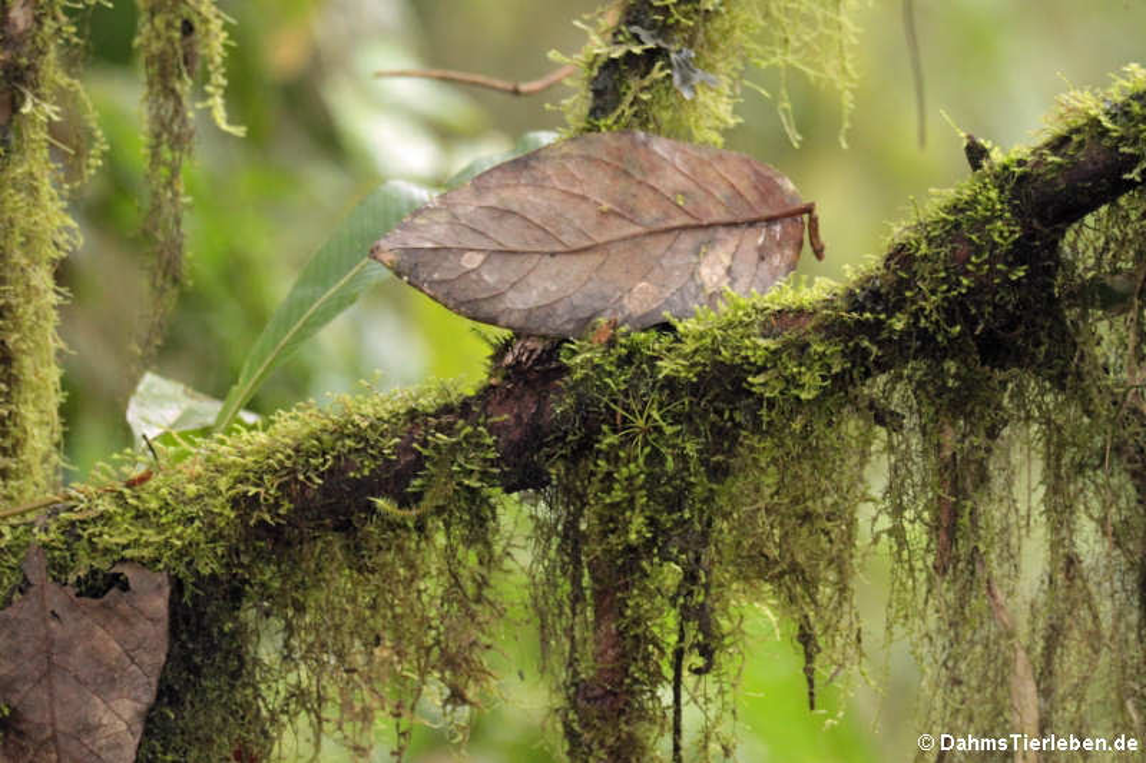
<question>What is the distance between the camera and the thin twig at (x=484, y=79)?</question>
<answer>roughly 20.3 inches</answer>
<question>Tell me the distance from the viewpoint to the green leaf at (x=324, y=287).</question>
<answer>roughly 19.9 inches</answer>
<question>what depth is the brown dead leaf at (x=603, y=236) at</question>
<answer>roughly 15.7 inches</answer>
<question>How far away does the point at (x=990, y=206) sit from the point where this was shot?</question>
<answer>roughly 14.5 inches</answer>
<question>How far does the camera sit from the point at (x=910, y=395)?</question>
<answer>roughly 15.5 inches</answer>
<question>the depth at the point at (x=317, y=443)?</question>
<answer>roughly 15.7 inches</answer>
